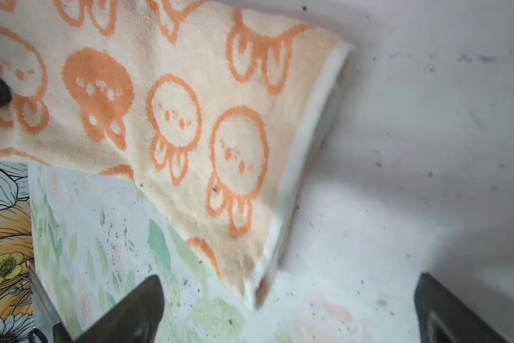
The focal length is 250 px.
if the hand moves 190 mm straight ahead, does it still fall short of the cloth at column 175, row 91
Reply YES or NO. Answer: NO
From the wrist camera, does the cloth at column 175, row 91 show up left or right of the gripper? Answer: left
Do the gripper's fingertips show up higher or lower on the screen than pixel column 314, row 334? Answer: higher
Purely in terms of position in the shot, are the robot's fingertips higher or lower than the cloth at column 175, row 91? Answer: lower
